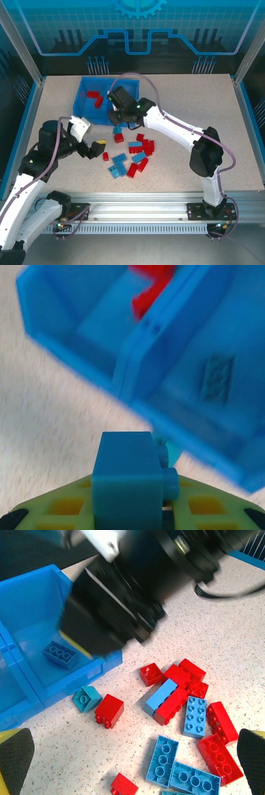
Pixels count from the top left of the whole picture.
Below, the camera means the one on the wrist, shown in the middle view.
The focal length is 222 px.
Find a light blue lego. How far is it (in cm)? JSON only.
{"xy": [125, 488], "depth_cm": 6.2}
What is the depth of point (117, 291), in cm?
33.5
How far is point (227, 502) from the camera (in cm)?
6.6
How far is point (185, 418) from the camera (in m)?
0.274
